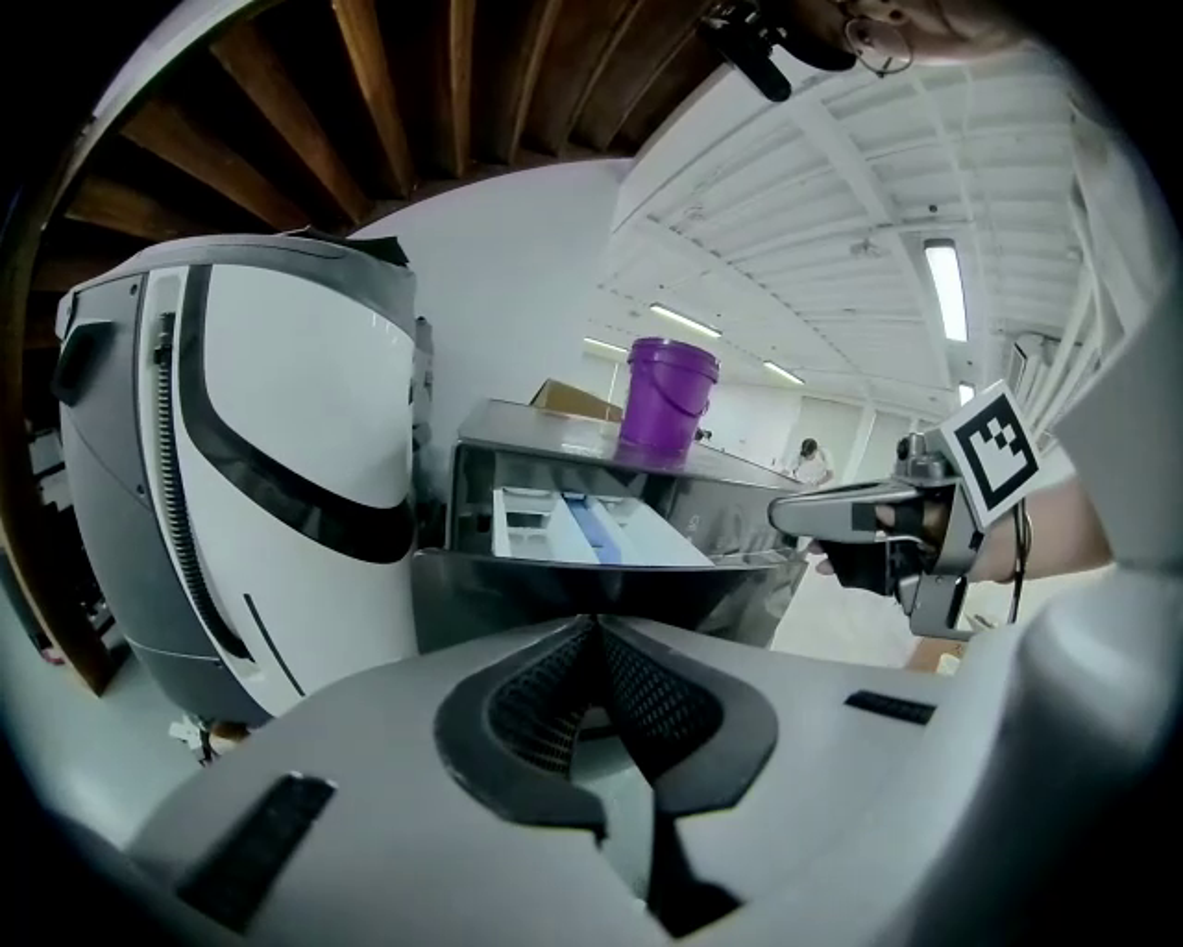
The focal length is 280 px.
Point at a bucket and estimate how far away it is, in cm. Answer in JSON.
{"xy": [671, 372], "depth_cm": 42.7}
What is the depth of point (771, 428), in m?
5.797
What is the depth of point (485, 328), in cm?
138.3
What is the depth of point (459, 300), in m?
1.267
